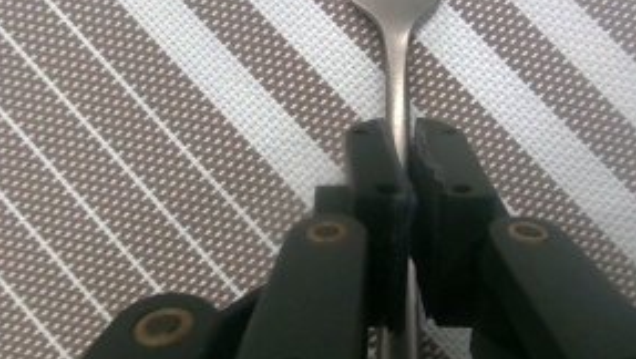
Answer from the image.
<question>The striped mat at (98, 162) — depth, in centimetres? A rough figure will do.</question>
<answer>11</answer>
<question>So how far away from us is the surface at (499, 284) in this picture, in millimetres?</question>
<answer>72</answer>
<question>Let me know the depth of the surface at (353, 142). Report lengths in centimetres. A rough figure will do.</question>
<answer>10</answer>
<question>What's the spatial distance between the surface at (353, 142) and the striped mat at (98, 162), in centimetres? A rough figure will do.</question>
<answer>6</answer>
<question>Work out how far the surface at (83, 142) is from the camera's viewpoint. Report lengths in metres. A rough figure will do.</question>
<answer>0.12</answer>
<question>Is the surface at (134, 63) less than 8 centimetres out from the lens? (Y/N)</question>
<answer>N.</answer>
